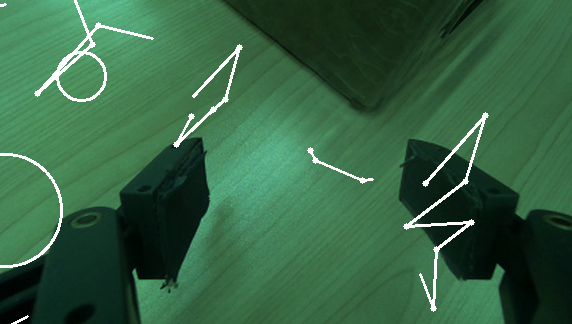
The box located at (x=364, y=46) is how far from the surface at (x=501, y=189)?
0.080 meters
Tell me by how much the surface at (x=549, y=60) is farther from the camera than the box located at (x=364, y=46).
0.051 meters
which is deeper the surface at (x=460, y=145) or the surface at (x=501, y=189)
the surface at (x=460, y=145)
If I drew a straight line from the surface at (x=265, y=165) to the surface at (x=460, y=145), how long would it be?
0.101 meters
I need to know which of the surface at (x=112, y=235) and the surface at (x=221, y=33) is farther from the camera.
the surface at (x=221, y=33)
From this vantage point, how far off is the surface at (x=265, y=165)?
0.138 meters
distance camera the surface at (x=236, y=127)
0.144 meters
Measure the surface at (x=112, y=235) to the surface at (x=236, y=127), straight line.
0.088 meters
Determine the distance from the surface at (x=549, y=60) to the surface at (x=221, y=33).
0.196 meters
